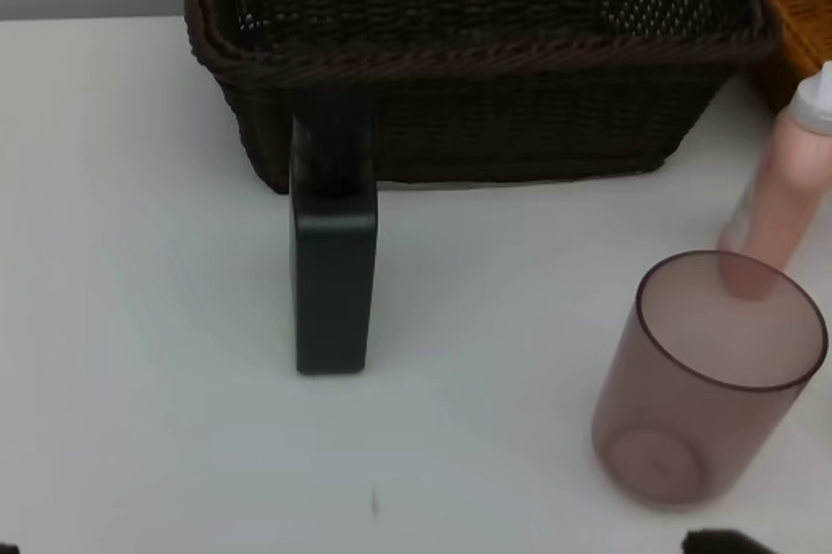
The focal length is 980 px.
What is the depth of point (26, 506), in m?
0.416
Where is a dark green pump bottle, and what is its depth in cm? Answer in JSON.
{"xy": [335, 267], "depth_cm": 40.2}
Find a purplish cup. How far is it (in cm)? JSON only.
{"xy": [711, 380], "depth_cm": 35.1}
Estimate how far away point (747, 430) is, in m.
0.366
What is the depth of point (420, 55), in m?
0.466
